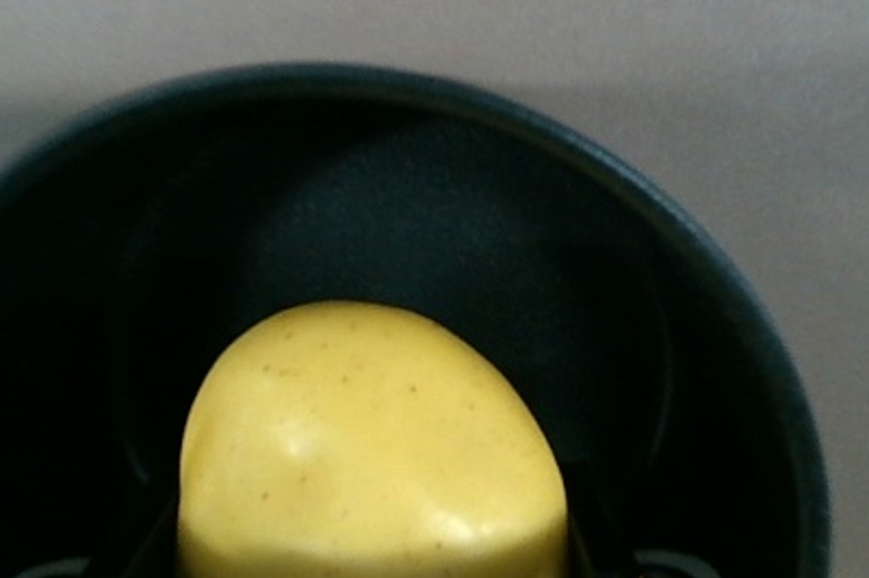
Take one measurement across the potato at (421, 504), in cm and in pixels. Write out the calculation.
Actual size ≈ 6.3 cm
Edges: (180, 504), (566, 504)
Size in the image = 566 − 180 = 386 px
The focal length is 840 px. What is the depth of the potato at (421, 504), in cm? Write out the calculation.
Distance from the camera = focal length × actual size ÷ size in the image = 840 × 6.3 ÷ 386 = 13.7 cm
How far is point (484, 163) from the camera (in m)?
0.21
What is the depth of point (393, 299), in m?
0.21
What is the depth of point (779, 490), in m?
0.15
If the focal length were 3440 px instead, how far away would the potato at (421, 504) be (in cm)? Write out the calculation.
Distance from the camera = focal length × actual size ÷ size in the image = 3440 × 6.3 ÷ 386 = 56.1 cm
